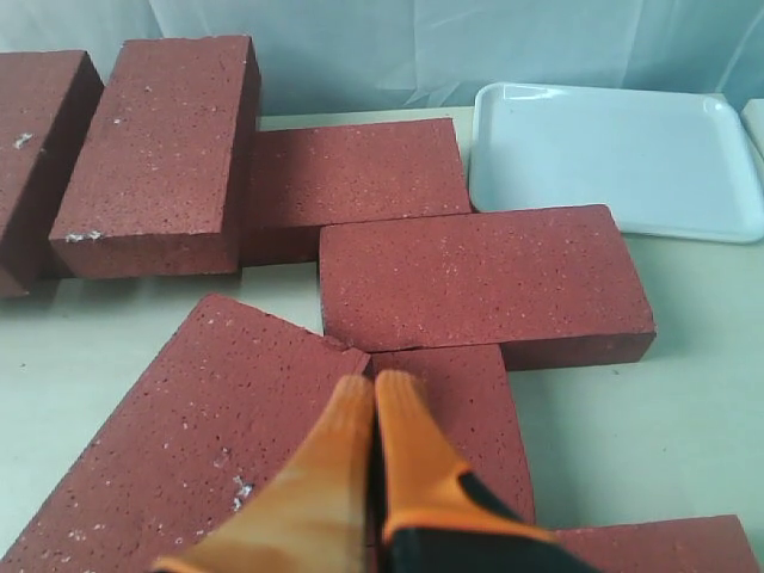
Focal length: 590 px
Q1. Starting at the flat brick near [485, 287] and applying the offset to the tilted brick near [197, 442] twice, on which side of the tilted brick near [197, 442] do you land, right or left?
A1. left

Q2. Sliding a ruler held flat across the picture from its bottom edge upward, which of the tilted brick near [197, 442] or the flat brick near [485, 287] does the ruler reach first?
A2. the tilted brick

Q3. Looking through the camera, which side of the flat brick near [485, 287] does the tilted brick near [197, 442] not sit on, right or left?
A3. right

